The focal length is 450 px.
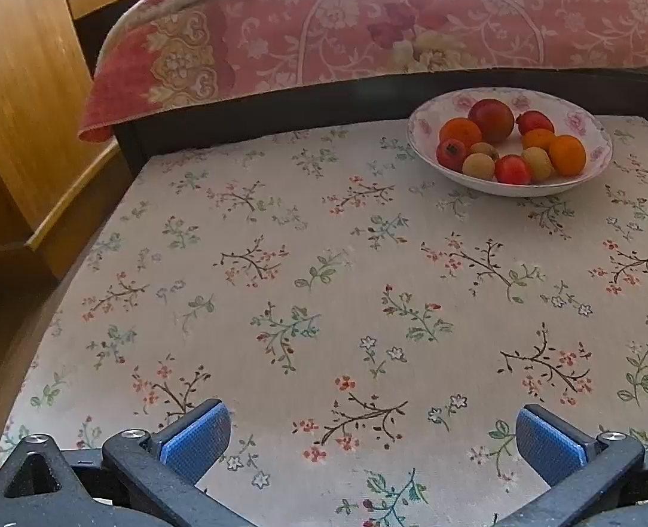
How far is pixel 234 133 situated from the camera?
48.1 centimetres

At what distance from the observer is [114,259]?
1.208ft

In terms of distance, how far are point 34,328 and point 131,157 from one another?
1.503 feet

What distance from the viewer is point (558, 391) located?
0.697 feet

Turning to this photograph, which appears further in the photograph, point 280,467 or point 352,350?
point 352,350

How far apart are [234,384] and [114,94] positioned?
36.6 cm

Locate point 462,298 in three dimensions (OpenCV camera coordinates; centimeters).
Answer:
(8.8, 2.1, 27.4)

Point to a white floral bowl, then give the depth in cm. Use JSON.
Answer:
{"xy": [598, 164], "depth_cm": 30.5}

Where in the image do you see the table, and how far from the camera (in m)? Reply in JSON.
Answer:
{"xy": [270, 235], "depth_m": 0.354}

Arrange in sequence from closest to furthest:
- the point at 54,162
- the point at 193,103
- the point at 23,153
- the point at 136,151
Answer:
the point at 193,103
the point at 136,151
the point at 23,153
the point at 54,162

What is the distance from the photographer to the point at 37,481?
0.248 feet

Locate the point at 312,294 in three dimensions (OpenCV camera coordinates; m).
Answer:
(-0.007, 0.021, 0.300)

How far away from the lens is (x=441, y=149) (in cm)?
33.8

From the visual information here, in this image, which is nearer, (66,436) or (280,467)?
(280,467)

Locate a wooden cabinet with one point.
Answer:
[0, 98]

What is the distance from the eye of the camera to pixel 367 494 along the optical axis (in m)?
0.196

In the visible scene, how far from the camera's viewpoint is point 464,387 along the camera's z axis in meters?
0.229

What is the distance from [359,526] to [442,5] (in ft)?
1.444

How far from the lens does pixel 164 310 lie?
0.313m

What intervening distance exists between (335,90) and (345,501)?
0.384m

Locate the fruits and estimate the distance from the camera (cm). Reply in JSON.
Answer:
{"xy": [513, 170], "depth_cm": 31.4}
